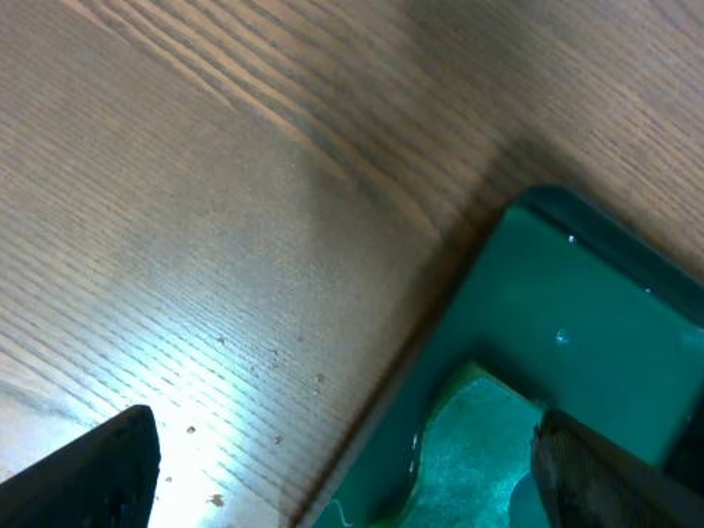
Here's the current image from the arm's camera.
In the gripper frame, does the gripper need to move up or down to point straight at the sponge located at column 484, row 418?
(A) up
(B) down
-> B
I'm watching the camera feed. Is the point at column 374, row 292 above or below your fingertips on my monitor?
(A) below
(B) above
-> B
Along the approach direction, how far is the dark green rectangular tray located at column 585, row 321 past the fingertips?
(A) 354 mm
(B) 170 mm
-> B
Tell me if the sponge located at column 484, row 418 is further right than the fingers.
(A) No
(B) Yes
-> B
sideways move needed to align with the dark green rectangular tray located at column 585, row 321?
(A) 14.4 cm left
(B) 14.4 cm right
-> B
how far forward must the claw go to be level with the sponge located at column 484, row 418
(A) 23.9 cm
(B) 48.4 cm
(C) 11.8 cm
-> C
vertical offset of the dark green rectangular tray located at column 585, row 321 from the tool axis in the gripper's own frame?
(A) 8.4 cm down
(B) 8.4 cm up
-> A
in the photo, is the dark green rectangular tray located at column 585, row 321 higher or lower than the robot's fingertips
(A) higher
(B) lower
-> A
